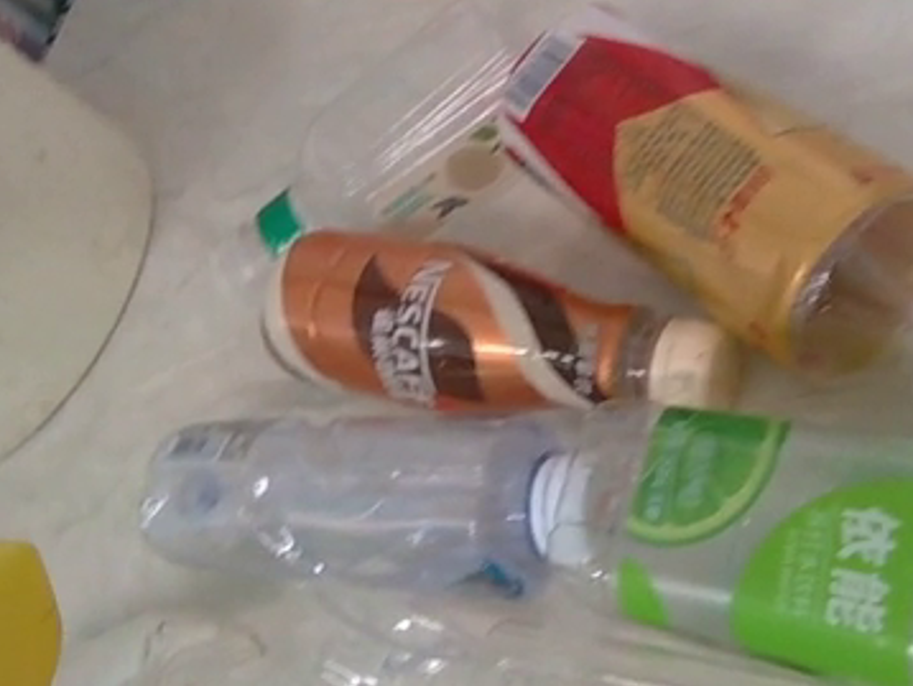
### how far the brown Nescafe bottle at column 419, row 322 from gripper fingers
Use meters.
0.234

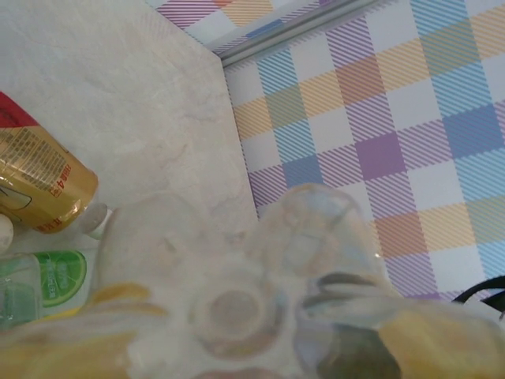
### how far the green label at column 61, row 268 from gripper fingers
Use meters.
0.189

